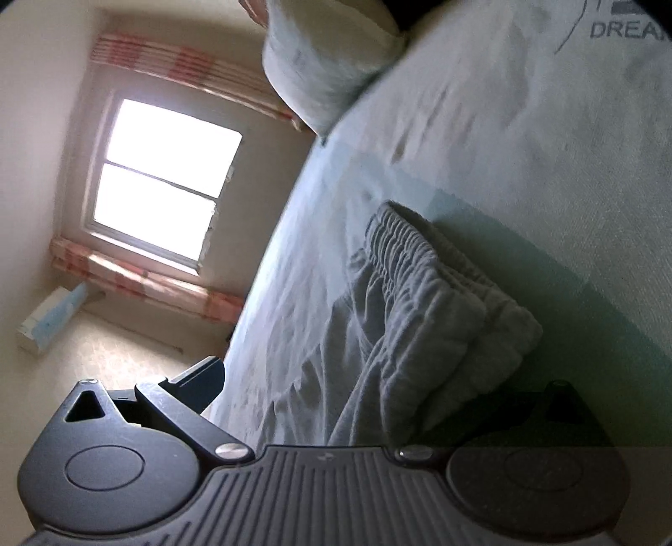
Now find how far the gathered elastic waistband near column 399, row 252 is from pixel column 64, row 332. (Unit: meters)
approx 3.166 meters
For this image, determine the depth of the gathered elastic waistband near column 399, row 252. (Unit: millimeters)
Close to 133 millimeters.
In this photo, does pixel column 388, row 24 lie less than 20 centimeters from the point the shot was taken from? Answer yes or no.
no
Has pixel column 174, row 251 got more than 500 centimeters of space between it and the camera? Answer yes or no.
no
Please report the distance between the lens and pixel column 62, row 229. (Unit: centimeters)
It's roughly 232.0 centimeters from the lens.
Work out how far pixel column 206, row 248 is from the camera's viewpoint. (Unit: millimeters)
That's 2652 millimeters.
